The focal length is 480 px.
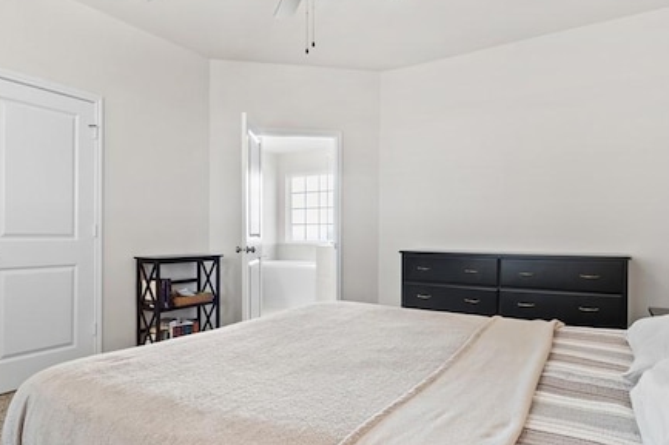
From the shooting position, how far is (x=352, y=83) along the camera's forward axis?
476 centimetres

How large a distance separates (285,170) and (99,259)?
15.6 ft

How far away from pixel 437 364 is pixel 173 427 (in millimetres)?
811

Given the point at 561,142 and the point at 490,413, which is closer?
the point at 490,413

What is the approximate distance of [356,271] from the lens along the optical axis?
469 centimetres

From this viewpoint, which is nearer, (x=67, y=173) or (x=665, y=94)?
(x=67, y=173)

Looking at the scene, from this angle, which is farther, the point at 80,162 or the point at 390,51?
the point at 390,51

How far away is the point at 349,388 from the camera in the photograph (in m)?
1.18

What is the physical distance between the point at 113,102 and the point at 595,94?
11.9ft

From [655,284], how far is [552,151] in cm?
120

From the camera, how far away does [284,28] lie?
148 inches

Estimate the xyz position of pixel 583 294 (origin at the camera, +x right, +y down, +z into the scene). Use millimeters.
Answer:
(1676, 505, 3530)

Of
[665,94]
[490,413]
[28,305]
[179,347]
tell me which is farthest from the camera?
[665,94]

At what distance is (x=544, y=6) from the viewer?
11.9ft

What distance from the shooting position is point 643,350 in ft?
4.88

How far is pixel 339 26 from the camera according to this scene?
3783mm

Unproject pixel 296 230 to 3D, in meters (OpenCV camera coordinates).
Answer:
(-0.64, 0.13, 7.77)

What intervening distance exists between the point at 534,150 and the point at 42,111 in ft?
12.1

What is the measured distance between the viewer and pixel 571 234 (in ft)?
13.1

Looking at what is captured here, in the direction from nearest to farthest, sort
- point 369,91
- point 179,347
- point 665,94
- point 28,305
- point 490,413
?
point 490,413 → point 179,347 → point 28,305 → point 665,94 → point 369,91

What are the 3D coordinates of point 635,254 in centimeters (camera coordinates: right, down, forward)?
(214, 24, 378)

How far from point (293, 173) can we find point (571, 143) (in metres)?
4.52

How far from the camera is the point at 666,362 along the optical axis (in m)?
1.17
